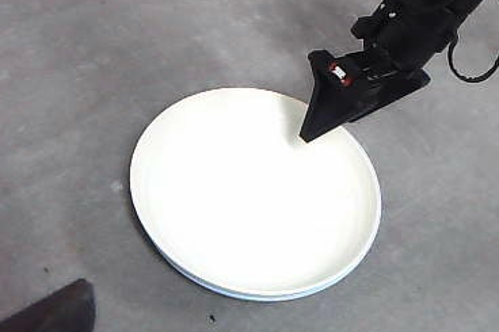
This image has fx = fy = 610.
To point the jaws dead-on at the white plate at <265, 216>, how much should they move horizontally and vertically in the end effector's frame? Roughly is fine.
Left 2 inches, down 6 inches.

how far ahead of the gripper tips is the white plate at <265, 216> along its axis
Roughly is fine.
Approximately 14 inches.

